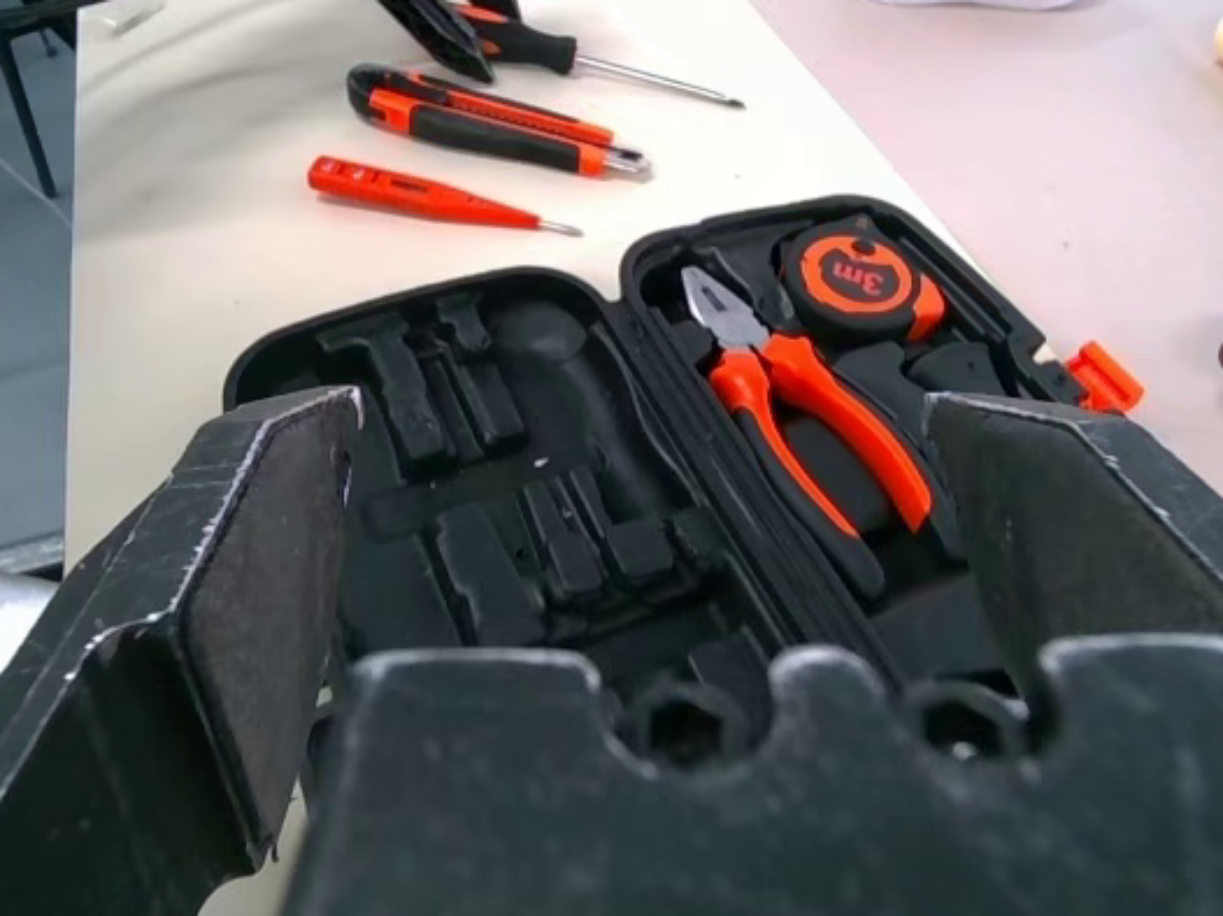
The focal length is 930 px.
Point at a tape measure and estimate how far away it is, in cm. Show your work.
Location: (852, 284)
Endpoints: (800, 237), (906, 338)
Size in the image = √((906 − 800)² + (338 − 237)²) = 146 px
Physical size ≈ 6.1 cm
Depth = focal length × physical size / size in the image = 930 × 6.1 / 146 = 38.9 cm
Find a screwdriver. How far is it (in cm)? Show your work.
Location: (333, 175)
Endpoints: (311, 171), (580, 236)
Size in the image = √((580 − 311)² + (236 − 171)²) = 277 px
Physical size ≈ 12.2 cm
Depth = focal length × physical size / size in the image = 930 × 12.2 / 277 = 41.0 cm
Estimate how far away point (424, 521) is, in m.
0.302
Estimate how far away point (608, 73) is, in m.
0.503
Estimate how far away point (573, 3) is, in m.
0.553
